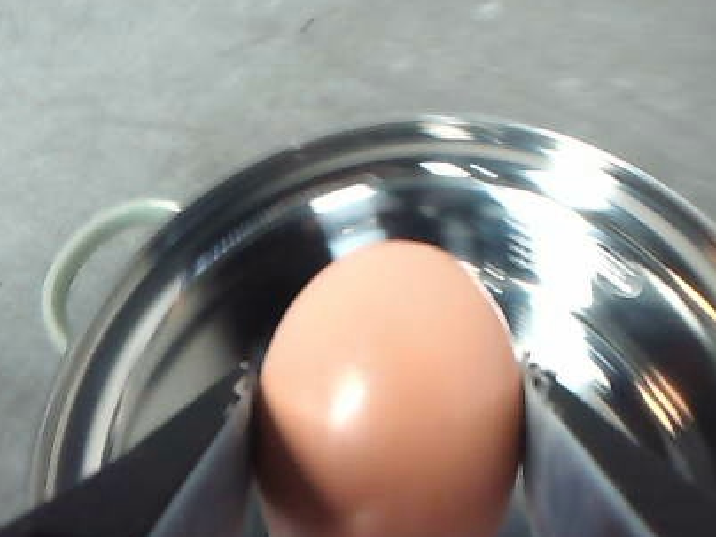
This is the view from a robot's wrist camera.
Query: Quick one: depth of the surface at (360, 43)? A rough figure will do. Spell it out.
Result: Fifty centimetres
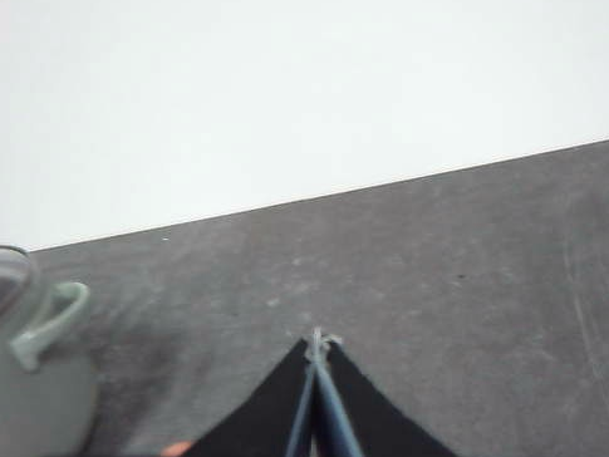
Query: Quick one: depth of the surface at (533, 357)? A rough figure will do. Spell it out.
Result: Forty centimetres
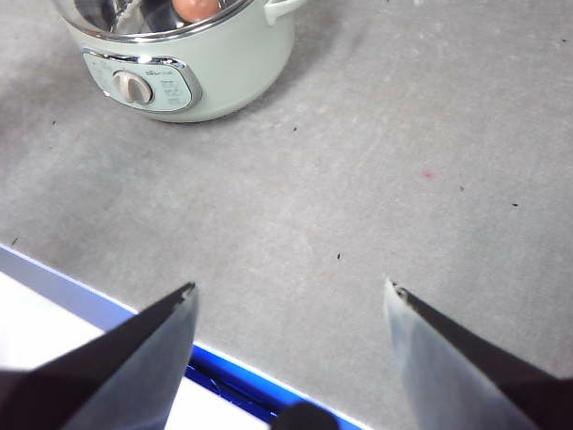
Query: Quick one: depth of the pot located at (193, 66)? A rough figure will do. Spell it out.
Result: Forty-one centimetres
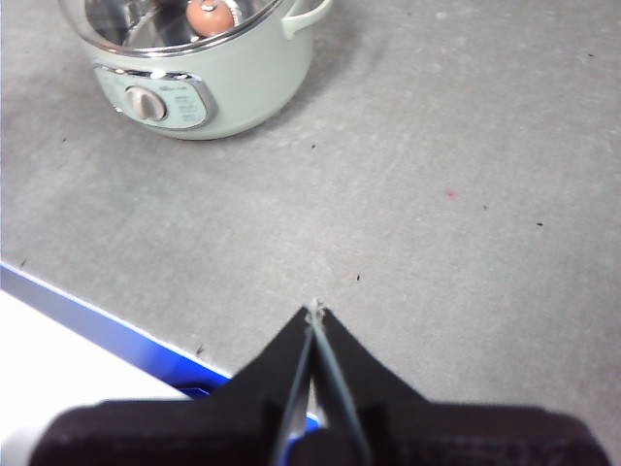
Query: Quick one: depth of the egg located at (209, 16)? A rough figure will do. Spell it out.
Result: Forty-eight centimetres
